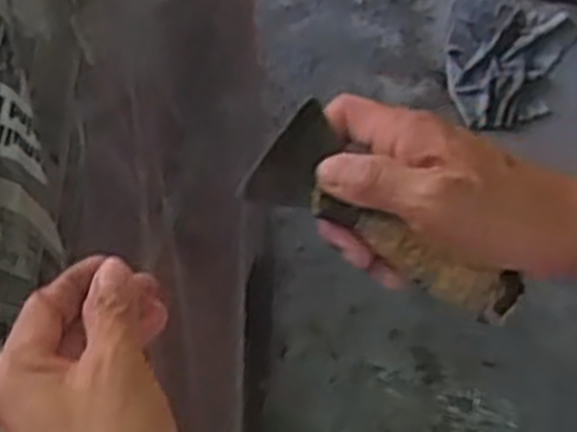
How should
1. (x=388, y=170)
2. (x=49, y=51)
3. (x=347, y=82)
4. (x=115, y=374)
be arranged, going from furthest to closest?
1. (x=347, y=82)
2. (x=49, y=51)
3. (x=388, y=170)
4. (x=115, y=374)

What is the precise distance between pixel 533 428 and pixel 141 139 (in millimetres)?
1127

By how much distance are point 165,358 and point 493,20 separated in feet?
5.70

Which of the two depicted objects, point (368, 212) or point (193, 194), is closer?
point (368, 212)

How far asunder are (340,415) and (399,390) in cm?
13.0

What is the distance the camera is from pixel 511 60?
2.37 m

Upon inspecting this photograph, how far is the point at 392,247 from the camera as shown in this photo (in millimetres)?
462

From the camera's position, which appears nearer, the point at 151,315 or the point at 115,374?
the point at 115,374

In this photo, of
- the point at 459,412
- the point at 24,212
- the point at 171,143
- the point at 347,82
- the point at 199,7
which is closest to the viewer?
the point at 24,212

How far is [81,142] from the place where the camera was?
2.514 feet

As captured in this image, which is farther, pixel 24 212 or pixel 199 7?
pixel 199 7

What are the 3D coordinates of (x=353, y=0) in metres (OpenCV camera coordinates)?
(0.162, -0.542, 2.434)

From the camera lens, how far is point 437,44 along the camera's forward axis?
240.0 centimetres

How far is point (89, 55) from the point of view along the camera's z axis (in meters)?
0.80

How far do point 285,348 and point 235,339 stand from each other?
945mm

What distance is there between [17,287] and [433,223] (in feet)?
1.01

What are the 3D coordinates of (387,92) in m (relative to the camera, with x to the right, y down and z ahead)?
(0.237, -0.298, 2.340)

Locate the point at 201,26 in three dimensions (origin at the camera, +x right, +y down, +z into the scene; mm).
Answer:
(-91, -199, 998)

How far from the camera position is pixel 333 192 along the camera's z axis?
0.45 metres

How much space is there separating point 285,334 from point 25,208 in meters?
1.32

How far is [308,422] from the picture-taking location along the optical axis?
6.376 ft

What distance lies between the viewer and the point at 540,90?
2.34m

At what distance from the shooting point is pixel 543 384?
172.0 centimetres
